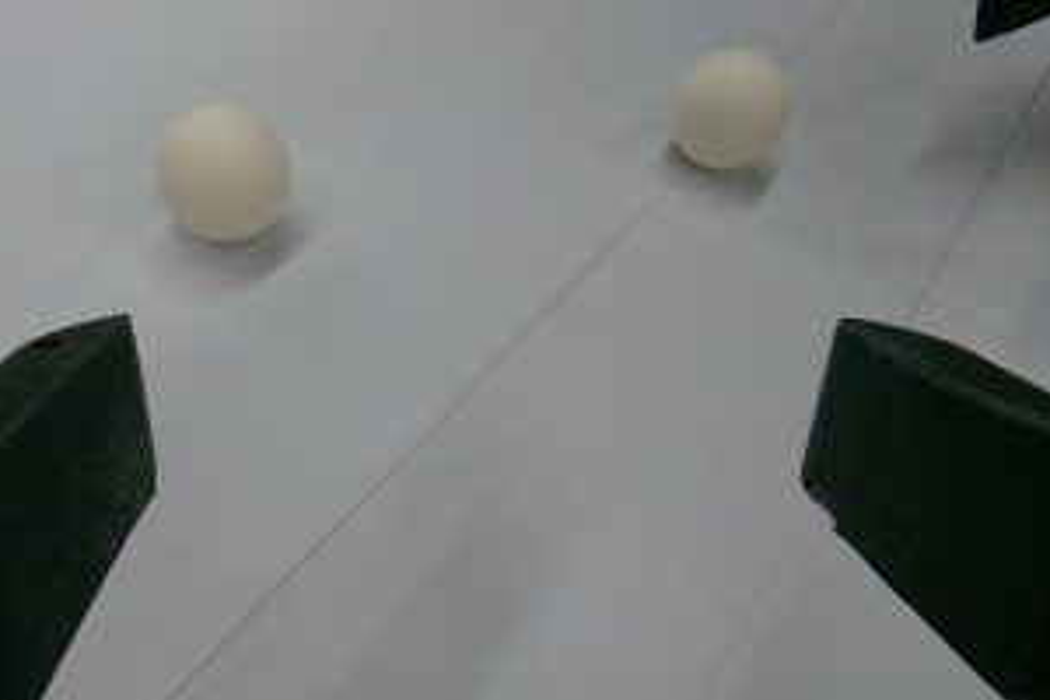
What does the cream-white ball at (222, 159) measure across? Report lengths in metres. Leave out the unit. 0.037
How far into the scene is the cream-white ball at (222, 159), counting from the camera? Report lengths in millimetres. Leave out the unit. 216
